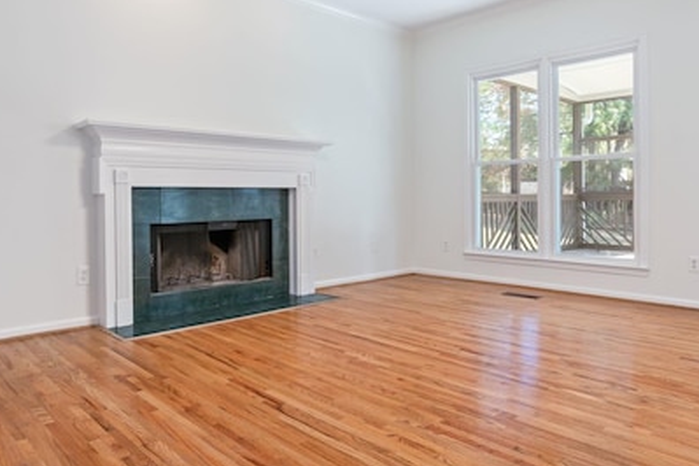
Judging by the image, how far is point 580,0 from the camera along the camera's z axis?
4.61 meters

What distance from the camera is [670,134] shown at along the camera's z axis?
13.7 ft

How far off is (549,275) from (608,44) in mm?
2141

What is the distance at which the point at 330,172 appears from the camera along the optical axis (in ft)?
17.4

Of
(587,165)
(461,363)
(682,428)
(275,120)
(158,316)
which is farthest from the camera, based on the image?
(587,165)

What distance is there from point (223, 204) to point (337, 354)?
1836 mm

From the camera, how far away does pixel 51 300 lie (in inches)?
144

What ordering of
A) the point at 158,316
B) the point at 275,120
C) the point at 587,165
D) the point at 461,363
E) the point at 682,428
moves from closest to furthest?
the point at 682,428
the point at 461,363
the point at 158,316
the point at 275,120
the point at 587,165

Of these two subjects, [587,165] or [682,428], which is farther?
[587,165]

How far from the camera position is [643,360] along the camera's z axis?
114 inches

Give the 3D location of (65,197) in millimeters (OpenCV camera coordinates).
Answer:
(-1923, -254, 3678)

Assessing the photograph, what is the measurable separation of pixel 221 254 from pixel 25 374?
194 cm

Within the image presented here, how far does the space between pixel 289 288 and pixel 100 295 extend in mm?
1592

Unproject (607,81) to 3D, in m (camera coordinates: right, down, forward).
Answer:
(2.80, -1.66, 5.62)

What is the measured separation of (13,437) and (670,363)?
119 inches

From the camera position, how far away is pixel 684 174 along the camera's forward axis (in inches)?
163

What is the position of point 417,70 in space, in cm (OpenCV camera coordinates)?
(80, -189, 607)

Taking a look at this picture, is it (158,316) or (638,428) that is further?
(158,316)

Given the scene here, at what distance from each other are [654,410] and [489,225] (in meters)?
3.63

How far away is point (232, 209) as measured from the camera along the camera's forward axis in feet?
14.5

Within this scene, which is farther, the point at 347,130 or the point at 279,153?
the point at 347,130

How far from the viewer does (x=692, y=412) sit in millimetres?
2193

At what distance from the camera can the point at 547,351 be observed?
10.0 feet
